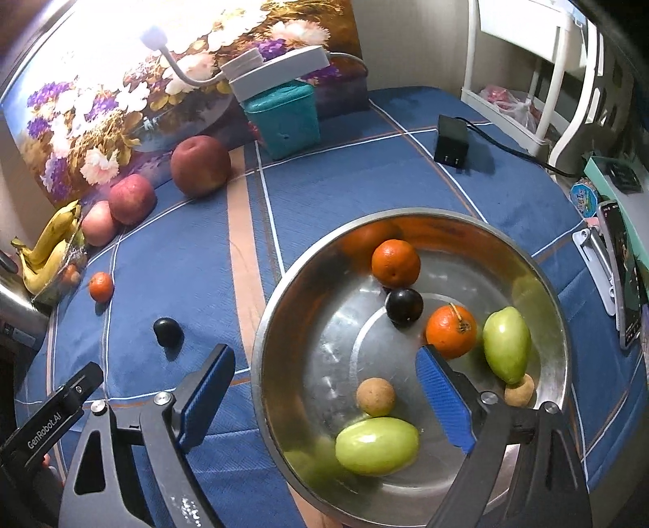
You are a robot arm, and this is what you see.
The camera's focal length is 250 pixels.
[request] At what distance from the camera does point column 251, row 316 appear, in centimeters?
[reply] That's 19.4 cm.
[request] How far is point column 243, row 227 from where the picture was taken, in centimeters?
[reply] Roughly 23.8 cm from the viewpoint.
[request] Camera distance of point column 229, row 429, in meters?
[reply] Its depth is about 0.156 m.
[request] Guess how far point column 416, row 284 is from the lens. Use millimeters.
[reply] The depth is 189 mm.
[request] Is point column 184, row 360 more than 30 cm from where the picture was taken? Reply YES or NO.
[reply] NO
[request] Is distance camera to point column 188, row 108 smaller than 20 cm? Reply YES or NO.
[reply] NO
